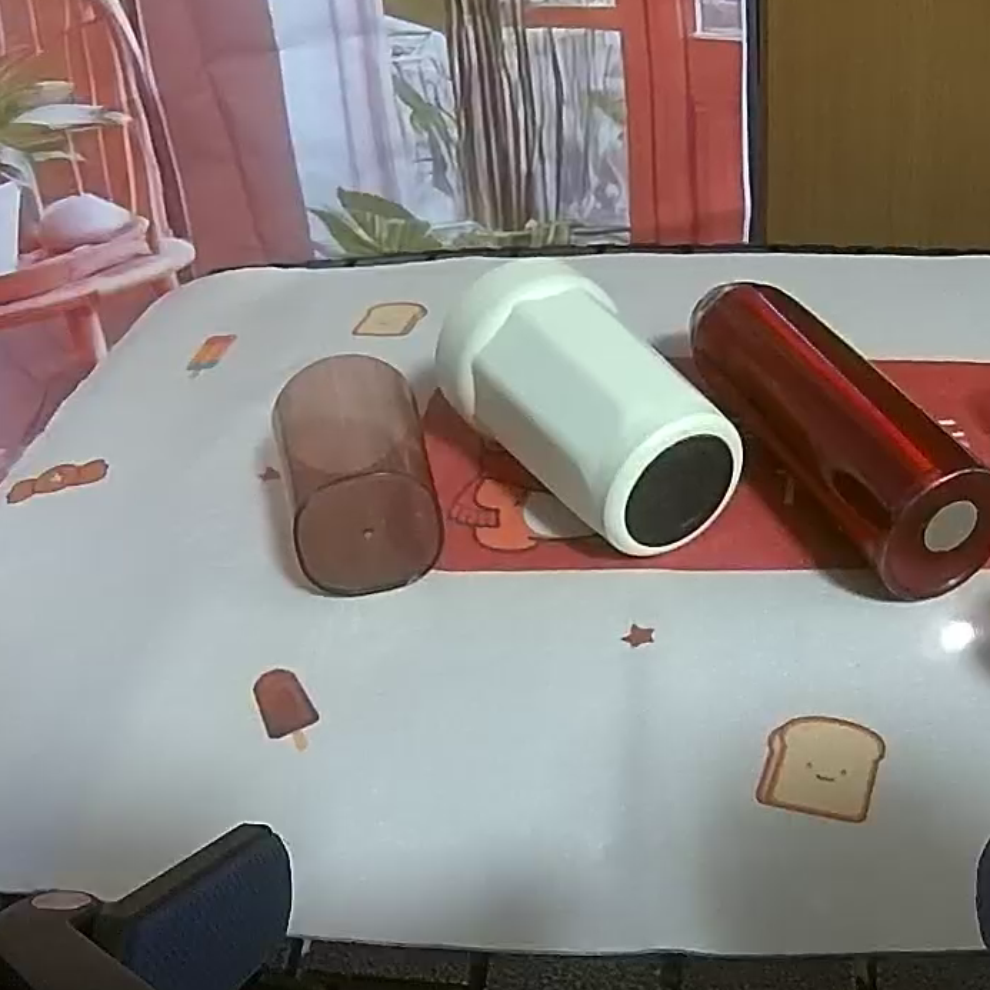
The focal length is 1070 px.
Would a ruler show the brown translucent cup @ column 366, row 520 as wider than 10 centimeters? No.
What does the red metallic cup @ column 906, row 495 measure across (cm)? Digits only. 6.0
